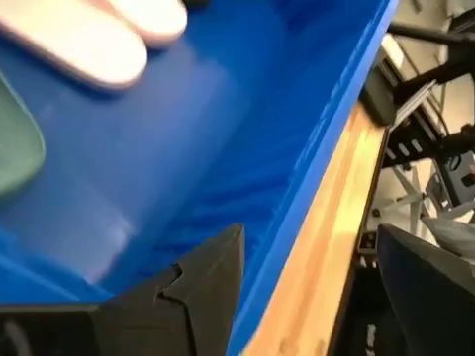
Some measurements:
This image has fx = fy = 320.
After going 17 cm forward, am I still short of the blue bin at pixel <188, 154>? yes
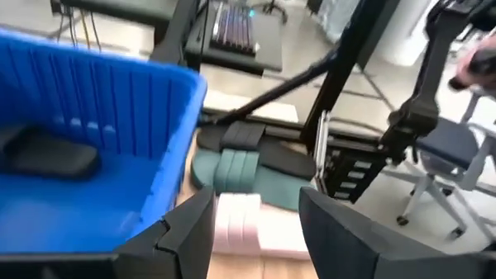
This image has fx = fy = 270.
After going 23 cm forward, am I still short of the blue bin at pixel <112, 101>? yes
